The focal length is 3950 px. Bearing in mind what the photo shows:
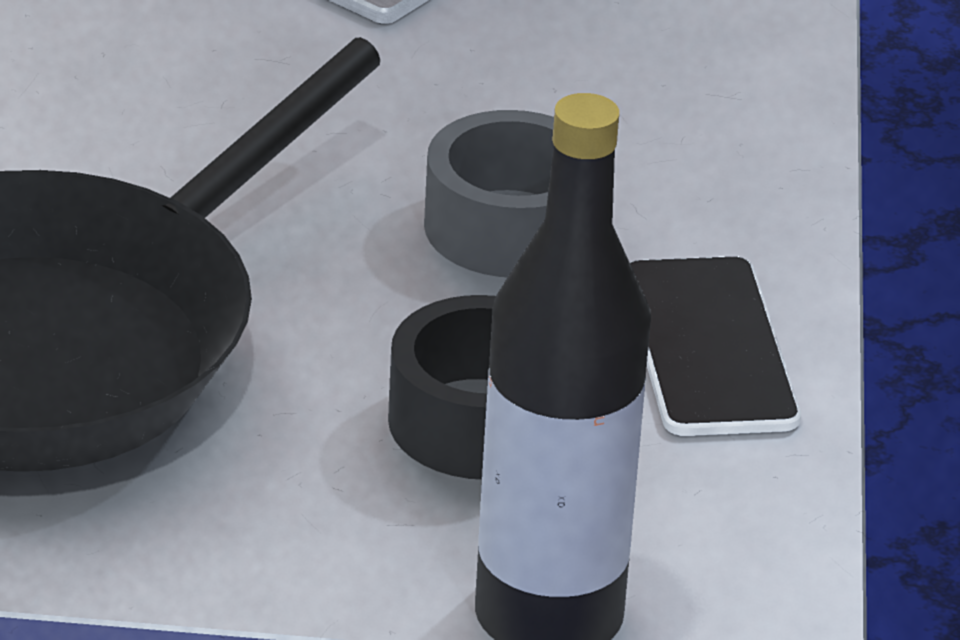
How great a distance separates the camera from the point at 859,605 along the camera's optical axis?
6.605 ft

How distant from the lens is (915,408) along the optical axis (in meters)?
3.555

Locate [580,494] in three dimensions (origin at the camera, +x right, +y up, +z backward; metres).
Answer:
(0.049, -0.084, -1.909)

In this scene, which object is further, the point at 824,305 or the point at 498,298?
the point at 824,305

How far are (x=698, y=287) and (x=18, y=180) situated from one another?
38.6 centimetres

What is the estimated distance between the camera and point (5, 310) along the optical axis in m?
2.177

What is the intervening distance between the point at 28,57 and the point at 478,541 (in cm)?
56.8

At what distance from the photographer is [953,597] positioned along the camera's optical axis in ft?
10.968

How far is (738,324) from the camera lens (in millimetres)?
2191

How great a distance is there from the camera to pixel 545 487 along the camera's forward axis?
1.906 metres

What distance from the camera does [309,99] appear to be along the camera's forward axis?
225.5 centimetres

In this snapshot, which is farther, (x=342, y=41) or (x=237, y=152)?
(x=342, y=41)

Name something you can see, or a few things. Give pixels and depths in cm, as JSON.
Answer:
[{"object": "phone", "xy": [714, 348], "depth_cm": 217.2}]

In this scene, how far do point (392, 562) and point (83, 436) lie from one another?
0.173 metres

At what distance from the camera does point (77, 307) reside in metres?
2.182

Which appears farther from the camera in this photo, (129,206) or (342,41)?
(342,41)

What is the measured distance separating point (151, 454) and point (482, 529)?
0.721ft

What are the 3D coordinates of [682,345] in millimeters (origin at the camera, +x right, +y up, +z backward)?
(111, -14, -2173)
